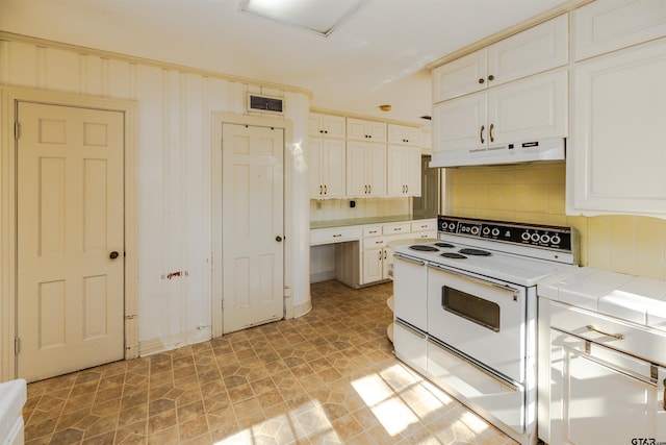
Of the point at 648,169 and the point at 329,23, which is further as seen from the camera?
the point at 329,23

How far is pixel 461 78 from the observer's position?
2.40m

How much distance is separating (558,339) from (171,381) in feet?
8.18

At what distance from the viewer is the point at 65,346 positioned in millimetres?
2428

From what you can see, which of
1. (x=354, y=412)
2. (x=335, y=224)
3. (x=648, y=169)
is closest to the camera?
(x=648, y=169)

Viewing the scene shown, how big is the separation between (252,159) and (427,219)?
3069mm

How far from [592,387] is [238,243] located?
273cm

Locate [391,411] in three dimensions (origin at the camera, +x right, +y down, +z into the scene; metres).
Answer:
(0.37, 1.19, 2.01)

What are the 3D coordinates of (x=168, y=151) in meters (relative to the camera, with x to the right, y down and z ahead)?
(-1.41, -0.61, 2.74)

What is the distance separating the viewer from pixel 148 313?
2719mm

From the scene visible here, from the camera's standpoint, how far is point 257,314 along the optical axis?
3.25 metres

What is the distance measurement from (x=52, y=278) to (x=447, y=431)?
9.53 feet

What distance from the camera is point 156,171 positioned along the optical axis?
2699 millimetres

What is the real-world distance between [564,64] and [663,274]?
4.15 ft

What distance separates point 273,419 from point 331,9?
2507 millimetres

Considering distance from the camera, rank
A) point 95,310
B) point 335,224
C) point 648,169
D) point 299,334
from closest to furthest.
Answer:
1. point 648,169
2. point 95,310
3. point 299,334
4. point 335,224

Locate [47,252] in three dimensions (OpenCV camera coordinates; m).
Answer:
(-2.10, 0.22, 2.35)

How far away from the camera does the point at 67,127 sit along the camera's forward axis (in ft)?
7.72

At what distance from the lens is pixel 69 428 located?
1.88m

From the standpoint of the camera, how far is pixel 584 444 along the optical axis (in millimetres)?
1514

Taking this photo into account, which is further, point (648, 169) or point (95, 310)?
point (95, 310)

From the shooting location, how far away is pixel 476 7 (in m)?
1.87

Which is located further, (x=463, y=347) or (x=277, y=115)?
(x=277, y=115)
